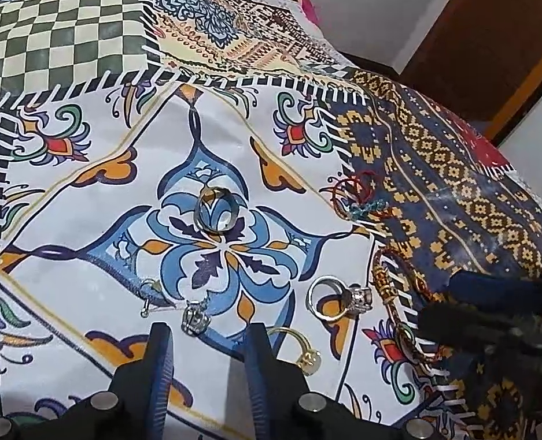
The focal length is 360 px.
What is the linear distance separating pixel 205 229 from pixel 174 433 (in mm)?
89

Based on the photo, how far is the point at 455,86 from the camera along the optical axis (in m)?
1.708

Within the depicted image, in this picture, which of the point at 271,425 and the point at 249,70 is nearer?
the point at 271,425

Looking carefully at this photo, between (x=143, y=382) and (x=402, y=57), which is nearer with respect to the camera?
(x=143, y=382)

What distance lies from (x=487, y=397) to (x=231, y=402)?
146 millimetres

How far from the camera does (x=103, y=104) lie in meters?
0.165

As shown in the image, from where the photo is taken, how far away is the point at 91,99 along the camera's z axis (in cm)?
16.3

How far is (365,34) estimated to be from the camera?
1.873 m

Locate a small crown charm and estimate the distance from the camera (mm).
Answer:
(195,319), 127 mm

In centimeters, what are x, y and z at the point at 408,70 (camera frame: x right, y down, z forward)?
(90.8, -95.4, 202.8)

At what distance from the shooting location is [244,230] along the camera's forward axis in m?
0.171

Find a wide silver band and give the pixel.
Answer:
(216, 212)

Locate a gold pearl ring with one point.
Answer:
[299,347]

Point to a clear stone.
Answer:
(349, 298)

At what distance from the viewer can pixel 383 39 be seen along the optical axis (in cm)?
194.5

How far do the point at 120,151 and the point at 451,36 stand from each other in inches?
85.06

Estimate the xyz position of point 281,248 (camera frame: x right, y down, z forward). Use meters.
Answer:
(0.005, 0.013, 0.172)

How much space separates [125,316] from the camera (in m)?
0.114

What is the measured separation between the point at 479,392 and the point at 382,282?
3.48 inches

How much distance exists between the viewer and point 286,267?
0.528 ft

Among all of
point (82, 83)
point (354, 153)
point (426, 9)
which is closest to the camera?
point (82, 83)
